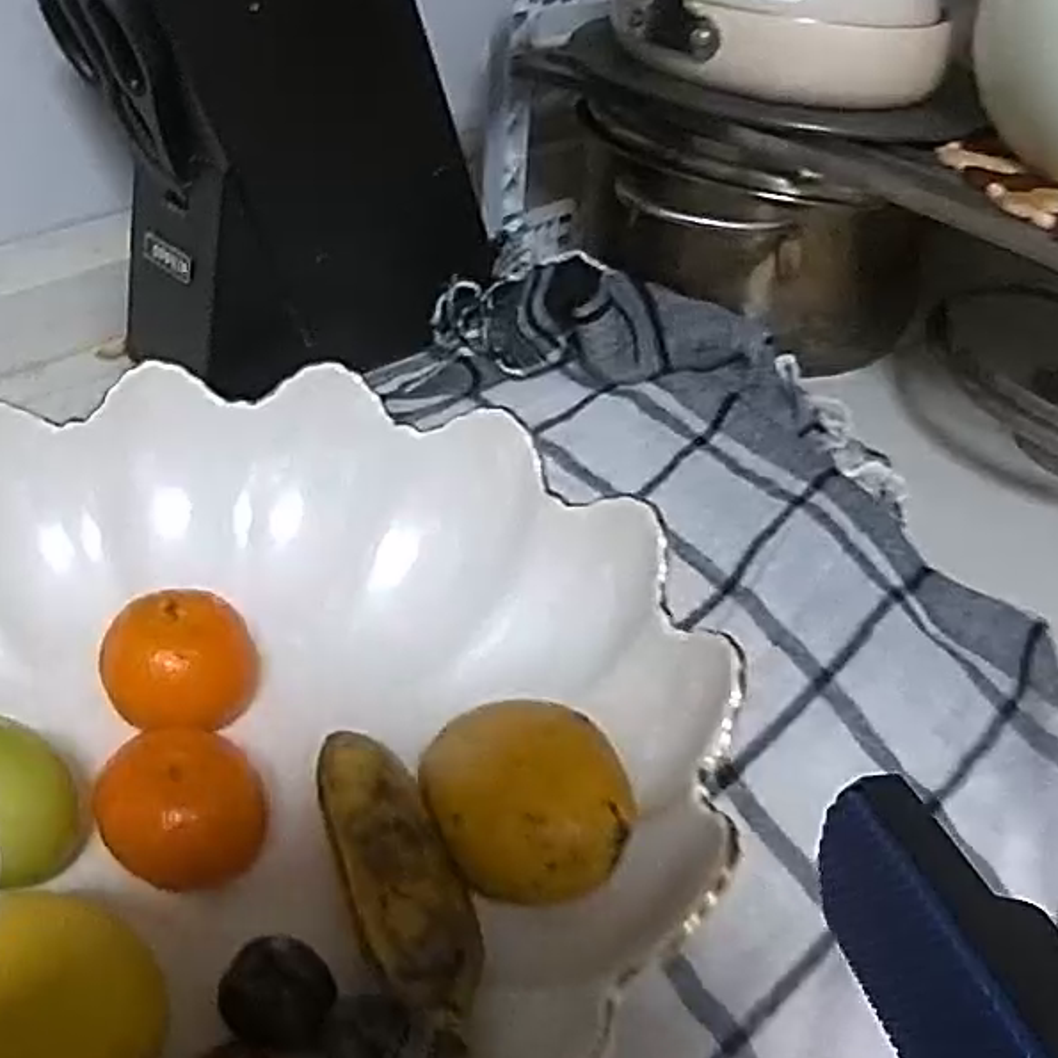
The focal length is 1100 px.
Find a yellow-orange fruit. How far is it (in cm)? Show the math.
Position in the image: (529, 795)
Edge pixels: (447, 847), (618, 753)
Size in the image = √((618 - 447)² + (847 - 753)²) = 195 px
Physical size ≈ 4.8 cm
Depth = focal length × physical size / size in the image = 1100 × 4.8 / 195 = 27.1 cm
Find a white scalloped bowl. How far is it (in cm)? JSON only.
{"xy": [214, 482], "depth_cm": 37.4}
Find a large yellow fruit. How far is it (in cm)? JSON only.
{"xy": [43, 1007], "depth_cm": 19.8}
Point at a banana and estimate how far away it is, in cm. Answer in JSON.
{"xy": [399, 889], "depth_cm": 25.4}
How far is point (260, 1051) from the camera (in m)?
0.23
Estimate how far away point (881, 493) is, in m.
0.44
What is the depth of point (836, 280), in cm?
48.9
